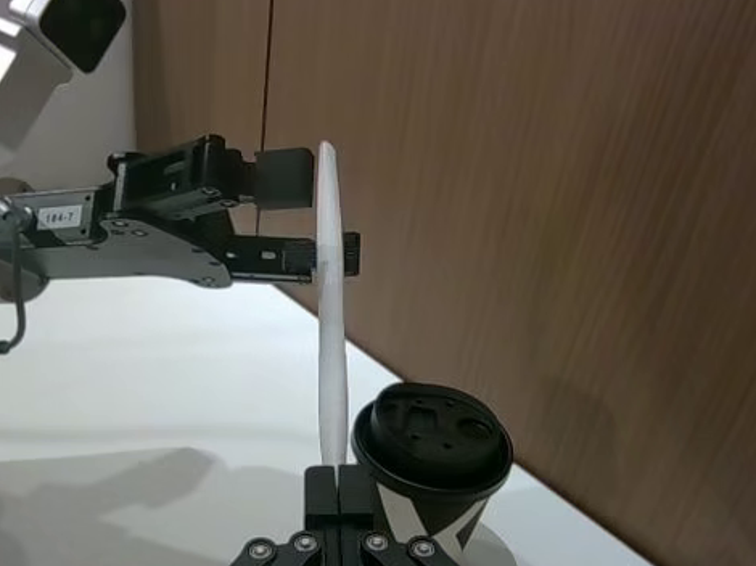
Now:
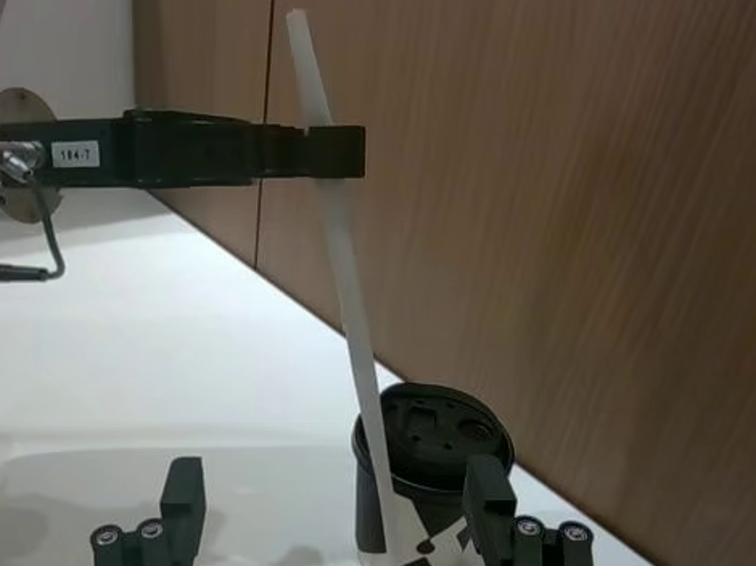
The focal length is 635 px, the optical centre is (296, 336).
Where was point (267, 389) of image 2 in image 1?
[267, 389]
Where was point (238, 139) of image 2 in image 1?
moved
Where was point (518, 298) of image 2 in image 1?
[518, 297]
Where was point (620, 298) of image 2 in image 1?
[619, 297]
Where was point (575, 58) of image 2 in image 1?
[574, 57]
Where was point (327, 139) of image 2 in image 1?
moved
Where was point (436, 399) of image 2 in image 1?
[435, 398]
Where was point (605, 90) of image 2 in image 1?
[604, 89]
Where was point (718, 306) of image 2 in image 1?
[717, 304]
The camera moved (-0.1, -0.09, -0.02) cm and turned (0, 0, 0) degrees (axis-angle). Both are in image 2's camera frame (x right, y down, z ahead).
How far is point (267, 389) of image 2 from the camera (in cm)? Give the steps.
Match in image 1: (267, 389)
Lens distortion: small
With the camera's turn undone = (267, 389) rotated by (0, 0, 0) degrees = (267, 389)
Disparity in x = 267 − 267 = 0 px, too small to triangulate
Depth by eye ≈ 55.4 cm
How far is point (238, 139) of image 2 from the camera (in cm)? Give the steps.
Match in image 1: it moved, so can't triangulate
Depth by eye ≈ 20.3 cm
